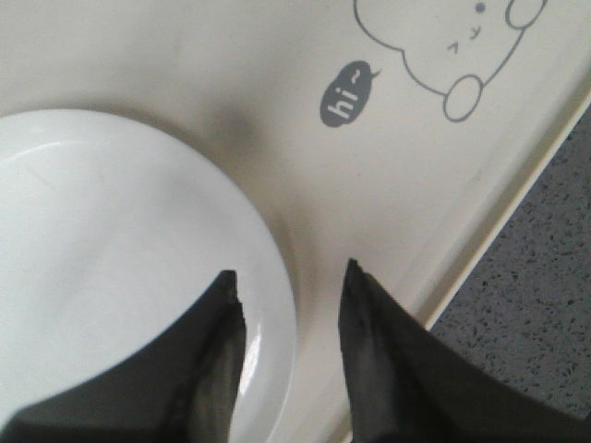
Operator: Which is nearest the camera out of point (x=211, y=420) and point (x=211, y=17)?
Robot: point (x=211, y=420)
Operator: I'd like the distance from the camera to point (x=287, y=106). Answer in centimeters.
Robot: around 20.3 centimeters
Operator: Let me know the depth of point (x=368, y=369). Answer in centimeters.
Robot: around 9.8 centimeters
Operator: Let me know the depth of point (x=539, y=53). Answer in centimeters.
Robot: around 20.1 centimeters
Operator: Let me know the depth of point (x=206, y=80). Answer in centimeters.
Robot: around 20.3 centimeters
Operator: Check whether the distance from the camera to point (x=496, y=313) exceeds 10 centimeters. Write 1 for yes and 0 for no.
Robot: 1
